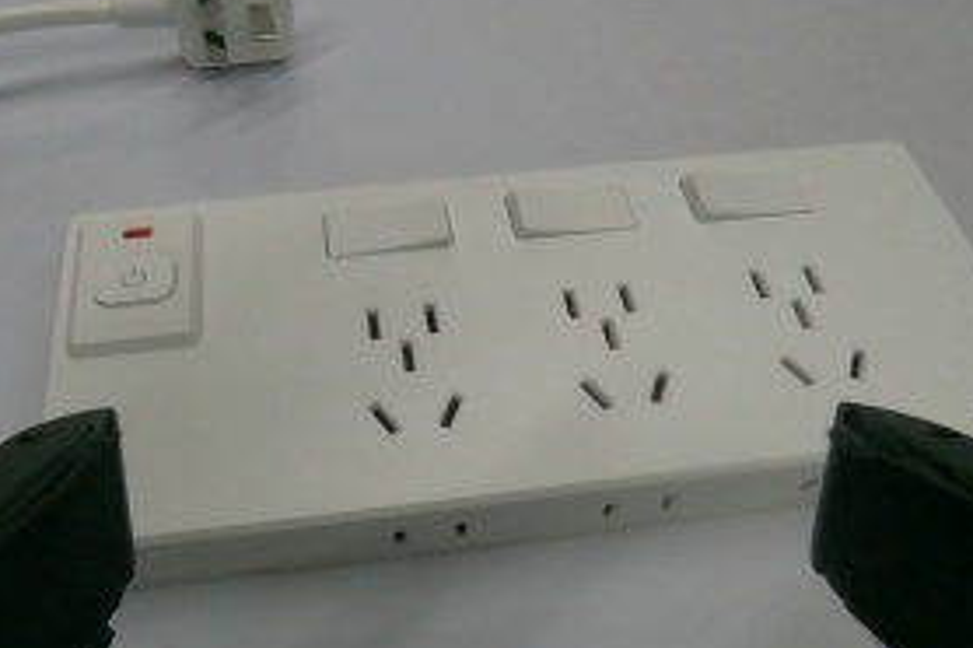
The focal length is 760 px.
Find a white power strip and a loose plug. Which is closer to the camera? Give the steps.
White power strip: pixel (561, 348), depth ≈ 16.4 cm
Loose plug: pixel (218, 15), depth ≈ 23.0 cm
Compare the depths: 16.4 < 23.0
Answer: white power strip
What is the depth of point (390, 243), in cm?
17.8
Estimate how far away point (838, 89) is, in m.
0.243
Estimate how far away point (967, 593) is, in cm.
7.3
